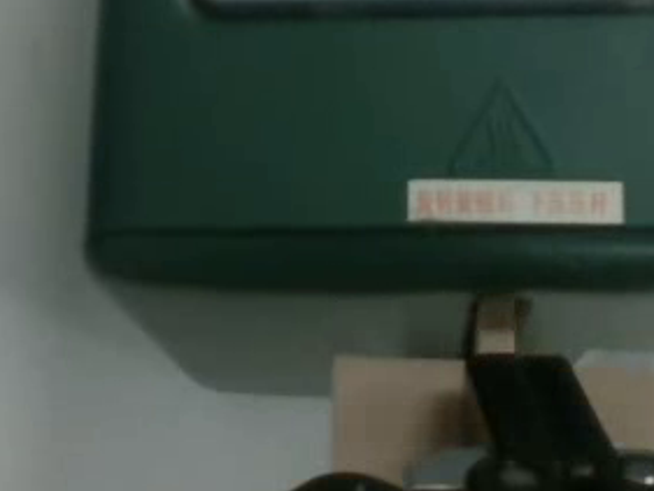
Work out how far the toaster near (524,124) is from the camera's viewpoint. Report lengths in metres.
0.208 m

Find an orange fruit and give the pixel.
The camera can't see the orange fruit from here.

